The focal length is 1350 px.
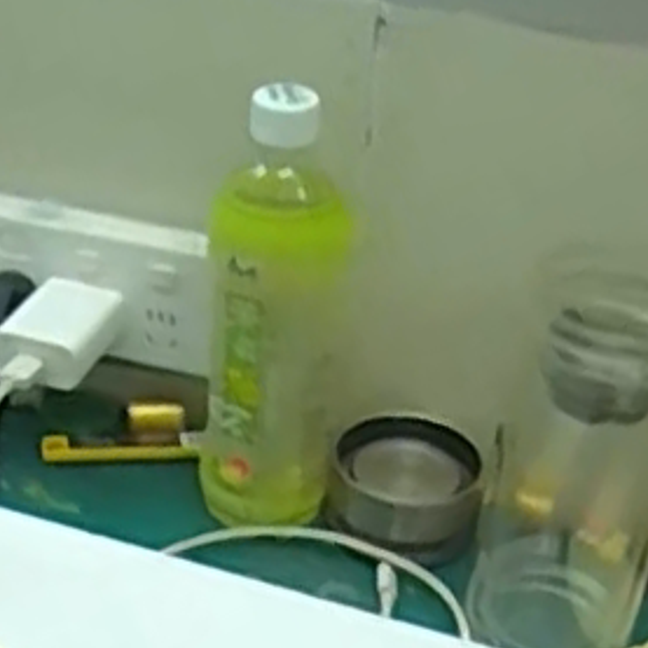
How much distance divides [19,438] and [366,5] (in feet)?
0.977

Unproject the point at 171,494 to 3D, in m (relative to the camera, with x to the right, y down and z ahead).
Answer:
(-0.081, 0.091, 0.712)

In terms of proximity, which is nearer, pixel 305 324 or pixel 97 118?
pixel 305 324

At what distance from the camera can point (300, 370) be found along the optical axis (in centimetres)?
62.9

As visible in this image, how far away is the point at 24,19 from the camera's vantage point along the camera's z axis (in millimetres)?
661

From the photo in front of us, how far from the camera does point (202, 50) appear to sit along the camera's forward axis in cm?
65.3

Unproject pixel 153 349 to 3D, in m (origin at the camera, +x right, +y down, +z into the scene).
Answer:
(-0.090, 0.013, 0.706)

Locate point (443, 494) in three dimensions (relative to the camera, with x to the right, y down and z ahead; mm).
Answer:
(58, 83, 659)

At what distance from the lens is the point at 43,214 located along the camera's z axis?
691mm

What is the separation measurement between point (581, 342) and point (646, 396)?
3.3 cm

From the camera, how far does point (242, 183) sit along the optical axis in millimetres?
606

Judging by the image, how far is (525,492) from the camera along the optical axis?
66.3cm

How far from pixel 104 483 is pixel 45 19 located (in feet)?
0.780

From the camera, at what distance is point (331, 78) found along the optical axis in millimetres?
641

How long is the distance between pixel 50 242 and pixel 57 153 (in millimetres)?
46

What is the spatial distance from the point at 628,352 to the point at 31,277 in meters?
0.323

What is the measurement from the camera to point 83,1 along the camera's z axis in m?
0.646

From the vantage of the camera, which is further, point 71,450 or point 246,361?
point 71,450

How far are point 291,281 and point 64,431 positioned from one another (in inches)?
7.75

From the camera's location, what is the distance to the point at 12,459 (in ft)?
2.356
